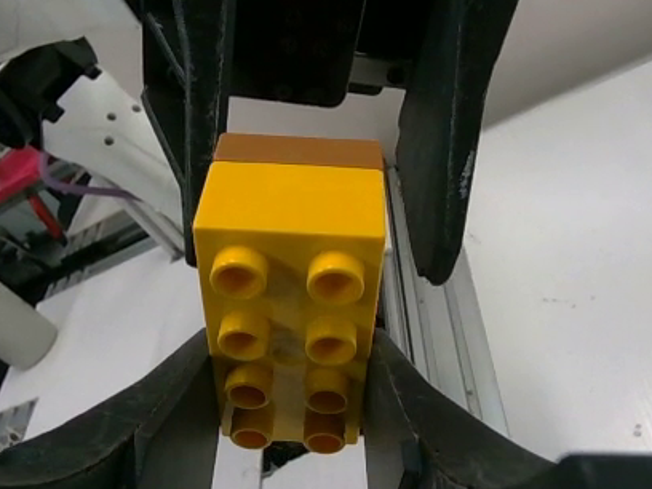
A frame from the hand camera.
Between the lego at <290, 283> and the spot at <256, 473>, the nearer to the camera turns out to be the lego at <290, 283>.
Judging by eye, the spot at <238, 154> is 11.8 centimeters from the camera.
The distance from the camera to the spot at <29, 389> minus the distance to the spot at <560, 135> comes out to 17.3 centimeters.
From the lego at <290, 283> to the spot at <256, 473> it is 48.4 centimeters.
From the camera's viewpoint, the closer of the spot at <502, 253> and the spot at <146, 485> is the spot at <146, 485>.
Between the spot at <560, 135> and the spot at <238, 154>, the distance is 59.7 centimeters.
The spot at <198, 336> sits 13.4 centimeters from the camera.
